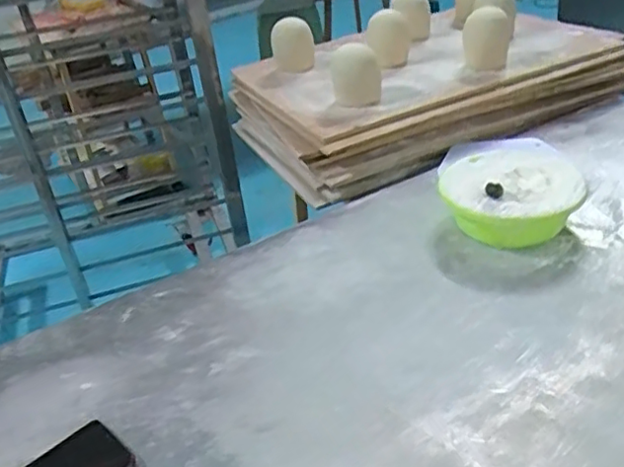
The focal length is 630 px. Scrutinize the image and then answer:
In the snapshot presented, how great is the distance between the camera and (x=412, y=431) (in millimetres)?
565

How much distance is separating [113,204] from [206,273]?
5.475ft

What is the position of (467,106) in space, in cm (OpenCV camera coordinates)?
(25.2, -20.6, 102.7)

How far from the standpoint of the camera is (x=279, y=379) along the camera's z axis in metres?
0.631

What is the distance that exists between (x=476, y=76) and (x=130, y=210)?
64.85 inches

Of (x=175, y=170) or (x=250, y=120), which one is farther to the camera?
(x=175, y=170)

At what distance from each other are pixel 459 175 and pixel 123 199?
5.947ft

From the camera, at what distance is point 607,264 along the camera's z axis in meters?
0.732

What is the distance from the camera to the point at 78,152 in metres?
2.234

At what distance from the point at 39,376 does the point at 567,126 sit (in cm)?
86.8

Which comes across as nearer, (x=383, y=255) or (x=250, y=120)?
(x=383, y=255)

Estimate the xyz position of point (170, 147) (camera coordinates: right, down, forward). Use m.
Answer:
(-0.527, -0.320, 2.353)

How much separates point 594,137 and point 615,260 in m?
0.339

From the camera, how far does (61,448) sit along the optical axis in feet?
1.901

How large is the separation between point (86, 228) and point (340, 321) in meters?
1.837

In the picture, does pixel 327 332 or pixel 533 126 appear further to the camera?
pixel 533 126

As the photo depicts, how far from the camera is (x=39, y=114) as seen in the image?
2.405m

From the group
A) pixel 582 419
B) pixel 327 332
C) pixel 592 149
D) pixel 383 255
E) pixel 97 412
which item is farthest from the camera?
pixel 592 149

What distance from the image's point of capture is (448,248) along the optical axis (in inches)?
30.81

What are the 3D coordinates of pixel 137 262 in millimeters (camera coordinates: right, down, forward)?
(-501, 82, 1818)

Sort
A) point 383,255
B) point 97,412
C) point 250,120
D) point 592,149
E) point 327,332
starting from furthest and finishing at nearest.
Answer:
point 250,120, point 592,149, point 383,255, point 327,332, point 97,412

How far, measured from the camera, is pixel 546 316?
0.669 meters

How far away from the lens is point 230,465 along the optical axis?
553 millimetres
